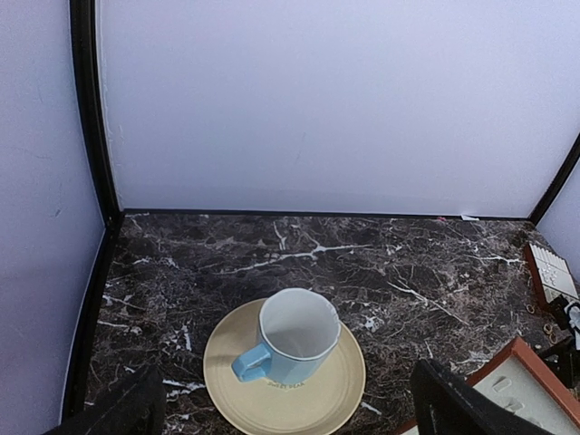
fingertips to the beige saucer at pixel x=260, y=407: 1 inch to the left / 9 inches down / 5 inches forward
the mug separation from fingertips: 10 inches
